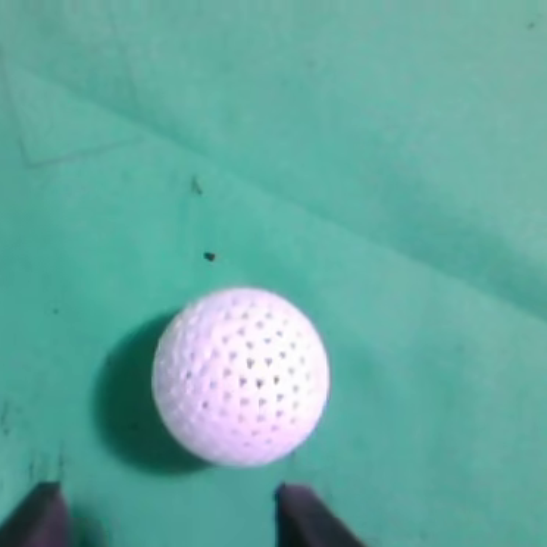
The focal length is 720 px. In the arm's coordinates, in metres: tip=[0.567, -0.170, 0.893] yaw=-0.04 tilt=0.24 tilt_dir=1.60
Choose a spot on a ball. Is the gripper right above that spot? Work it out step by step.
Ball: pixel (241, 375)
Going straight down, the gripper lands at: (163, 413)
Gap right in the picture ≈ 0.016 m
Gap up in the picture ≈ 0.010 m
Picture right, in the arm's axes = (cos(yaw), sin(yaw)) = (cos(-0.04), sin(-0.04)) = (0.999, -0.040)
Picture up, in the arm's axes = (-sin(yaw), cos(yaw)) = (0.040, 0.999)
Move = gap right · picture right + gap up · picture up = 0.016 · (0.999, -0.040) + 0.010 · (0.040, 0.999) = (0.016, 0.009) m
Target = tip + move = (0.567, -0.170) + (0.016, 0.009) = (0.583, -0.161) m
Length of the move = √(0.016² + 0.009²) = 0.018 m
Lined up (within 0.02 m)? 0.018 < 0.02, so yes
